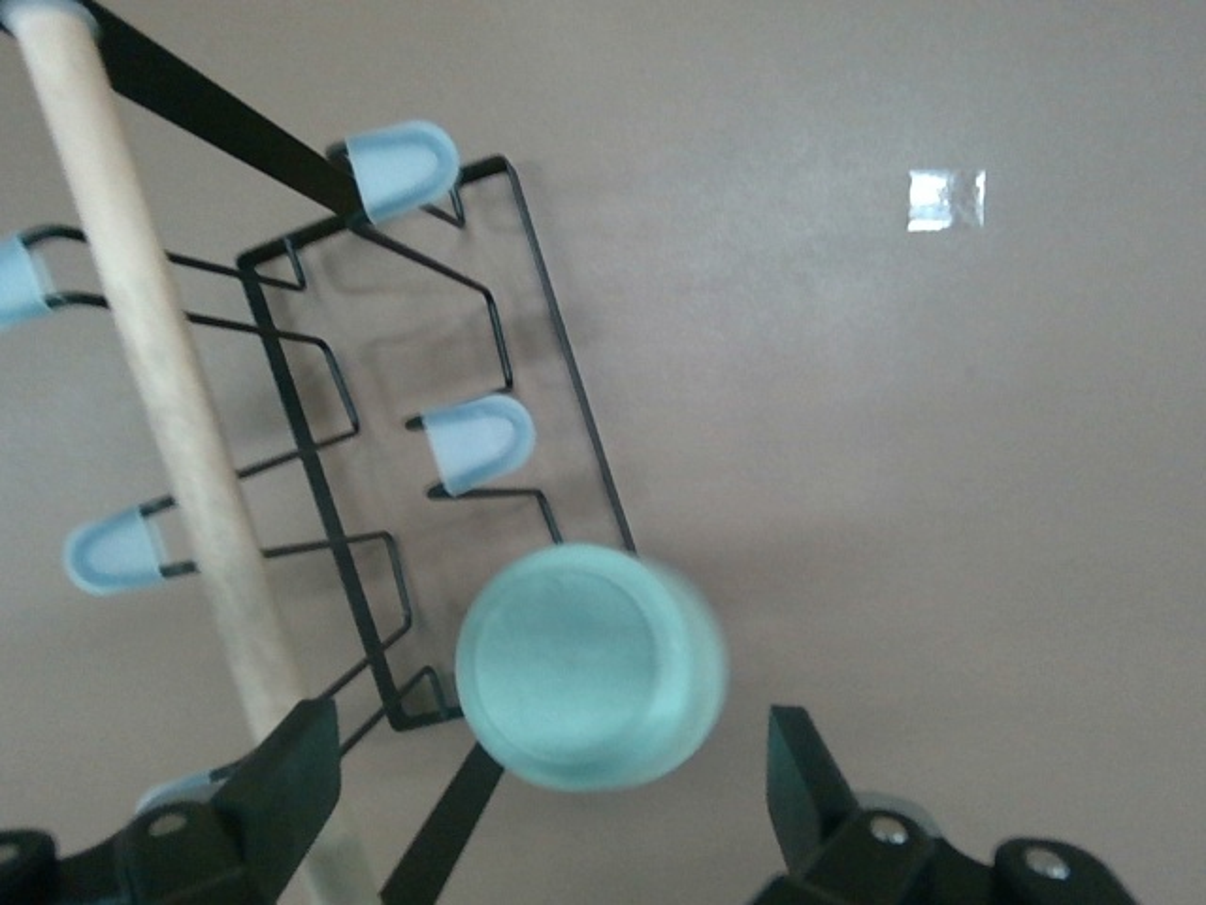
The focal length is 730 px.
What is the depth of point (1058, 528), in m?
0.305
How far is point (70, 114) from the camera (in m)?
0.147
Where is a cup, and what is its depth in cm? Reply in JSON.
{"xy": [588, 664], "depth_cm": 21.8}
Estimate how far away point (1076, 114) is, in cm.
29.2
